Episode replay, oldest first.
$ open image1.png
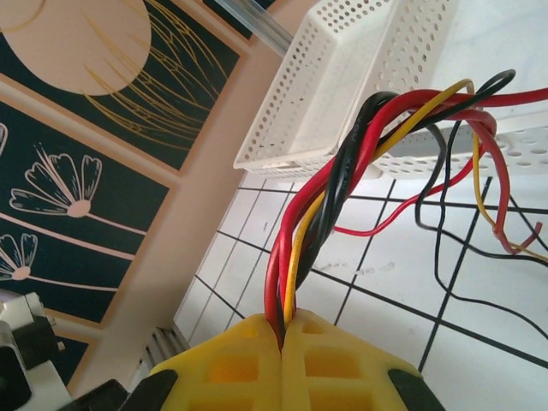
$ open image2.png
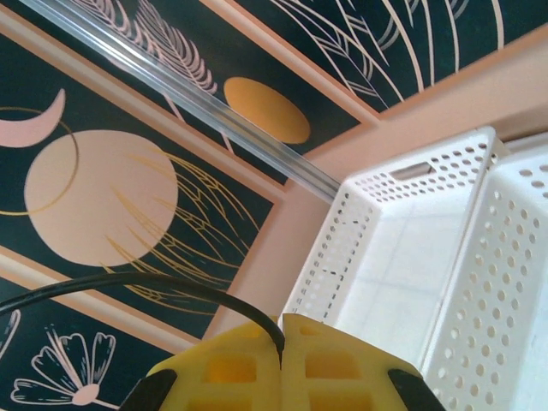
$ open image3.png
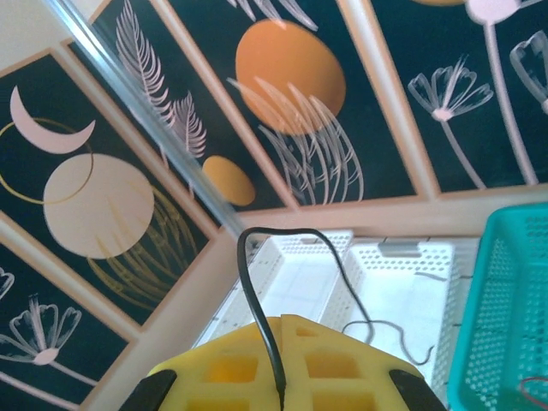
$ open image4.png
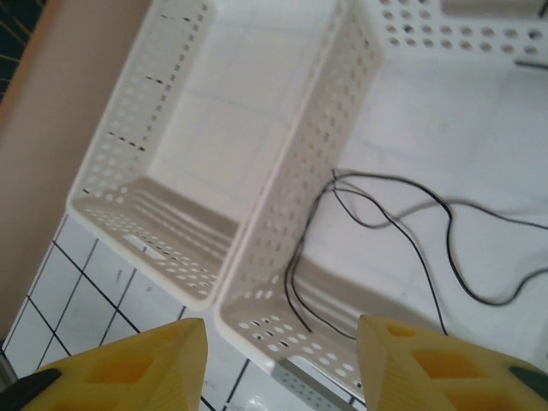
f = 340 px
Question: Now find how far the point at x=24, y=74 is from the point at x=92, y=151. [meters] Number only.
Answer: 0.234

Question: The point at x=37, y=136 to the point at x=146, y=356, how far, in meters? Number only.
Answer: 0.607

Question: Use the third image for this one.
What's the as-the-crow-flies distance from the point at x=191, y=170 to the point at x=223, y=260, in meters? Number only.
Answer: 0.297

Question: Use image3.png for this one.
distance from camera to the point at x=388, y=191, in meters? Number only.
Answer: 0.709

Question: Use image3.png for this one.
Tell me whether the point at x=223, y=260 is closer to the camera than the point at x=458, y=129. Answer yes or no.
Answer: no

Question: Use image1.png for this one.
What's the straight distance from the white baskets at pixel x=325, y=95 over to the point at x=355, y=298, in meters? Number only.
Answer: 0.380

